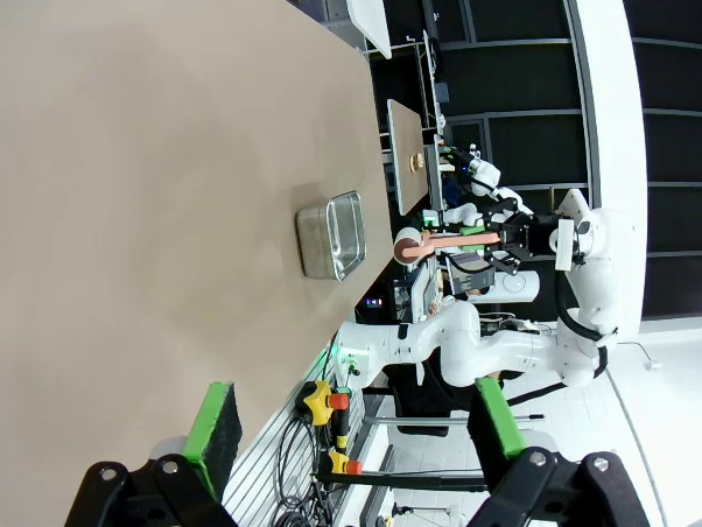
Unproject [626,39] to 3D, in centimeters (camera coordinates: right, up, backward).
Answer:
(286.6, 235.6, -330.1)

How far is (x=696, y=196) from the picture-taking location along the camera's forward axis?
350.7cm

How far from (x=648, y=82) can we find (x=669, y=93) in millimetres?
285

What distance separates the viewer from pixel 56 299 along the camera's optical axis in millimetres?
239

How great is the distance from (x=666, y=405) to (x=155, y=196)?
12.583 feet

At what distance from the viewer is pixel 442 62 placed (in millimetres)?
4303

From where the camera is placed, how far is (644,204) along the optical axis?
364.9 centimetres

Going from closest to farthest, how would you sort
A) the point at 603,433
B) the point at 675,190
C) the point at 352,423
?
the point at 352,423, the point at 603,433, the point at 675,190

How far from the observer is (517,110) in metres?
4.16

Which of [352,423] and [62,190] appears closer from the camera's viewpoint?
[62,190]

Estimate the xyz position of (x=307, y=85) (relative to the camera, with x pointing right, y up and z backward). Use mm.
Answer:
(-76, 311, -694)

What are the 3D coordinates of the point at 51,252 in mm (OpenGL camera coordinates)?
(-203, 9, -238)

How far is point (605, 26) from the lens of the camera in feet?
10.96

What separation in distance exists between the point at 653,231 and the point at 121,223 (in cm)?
489.6

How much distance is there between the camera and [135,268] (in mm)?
318

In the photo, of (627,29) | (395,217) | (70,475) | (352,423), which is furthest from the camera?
(627,29)

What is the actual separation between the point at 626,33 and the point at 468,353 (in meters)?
4.34

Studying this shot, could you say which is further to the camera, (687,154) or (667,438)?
(687,154)

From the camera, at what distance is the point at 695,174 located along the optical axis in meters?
3.45

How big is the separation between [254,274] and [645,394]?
3.75 m

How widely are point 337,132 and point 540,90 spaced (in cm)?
412.3

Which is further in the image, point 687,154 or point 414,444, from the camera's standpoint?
point 687,154

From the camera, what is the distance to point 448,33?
13.754 ft
